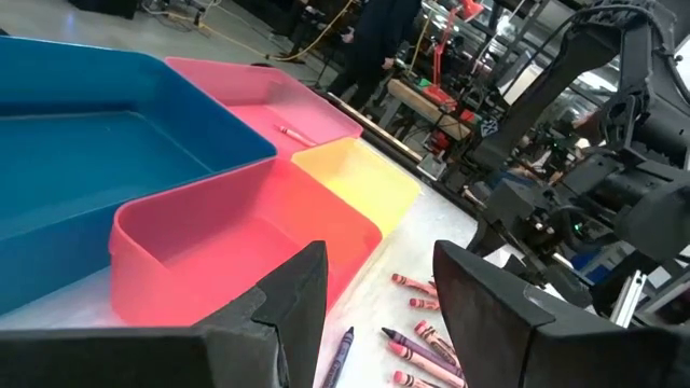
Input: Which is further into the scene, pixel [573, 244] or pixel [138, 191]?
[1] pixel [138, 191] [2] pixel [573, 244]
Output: [2] pixel [573, 244]
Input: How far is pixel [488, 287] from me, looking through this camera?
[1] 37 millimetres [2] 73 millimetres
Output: [2] 73 millimetres
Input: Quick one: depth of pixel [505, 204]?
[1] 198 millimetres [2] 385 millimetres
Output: [2] 385 millimetres
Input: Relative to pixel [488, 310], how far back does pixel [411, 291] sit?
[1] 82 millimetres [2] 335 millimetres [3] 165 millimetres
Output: [2] 335 millimetres
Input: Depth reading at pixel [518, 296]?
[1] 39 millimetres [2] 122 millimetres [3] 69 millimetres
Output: [3] 69 millimetres
